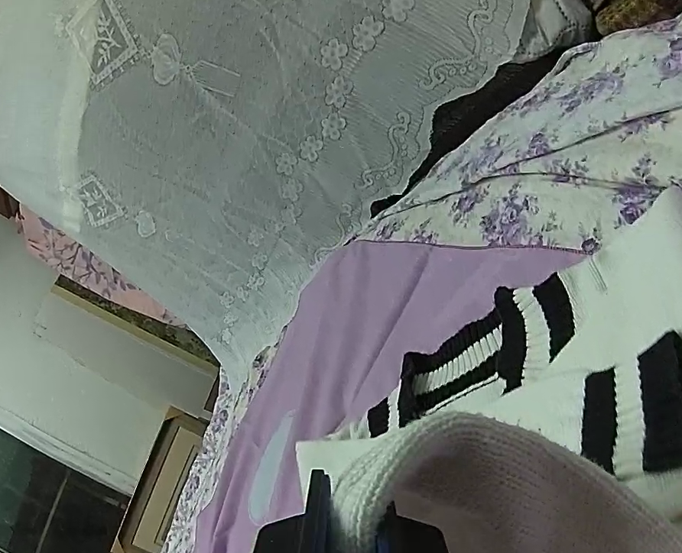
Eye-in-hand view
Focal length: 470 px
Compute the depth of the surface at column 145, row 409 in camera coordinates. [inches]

68.7 in

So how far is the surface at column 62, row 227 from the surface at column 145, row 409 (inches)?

36.0 in

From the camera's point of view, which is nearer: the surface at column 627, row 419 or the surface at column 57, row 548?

the surface at column 627, row 419

